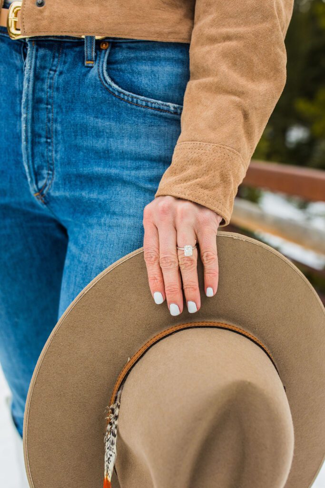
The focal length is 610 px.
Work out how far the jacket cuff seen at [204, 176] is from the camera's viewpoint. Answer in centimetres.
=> About 83.8 cm from the camera.
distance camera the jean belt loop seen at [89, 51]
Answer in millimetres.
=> It's 894 mm away.
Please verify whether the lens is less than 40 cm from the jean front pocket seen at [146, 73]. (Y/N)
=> N
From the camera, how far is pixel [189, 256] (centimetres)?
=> Around 81.4 cm.
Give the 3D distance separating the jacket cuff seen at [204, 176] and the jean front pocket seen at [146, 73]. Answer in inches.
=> approx 7.4 in
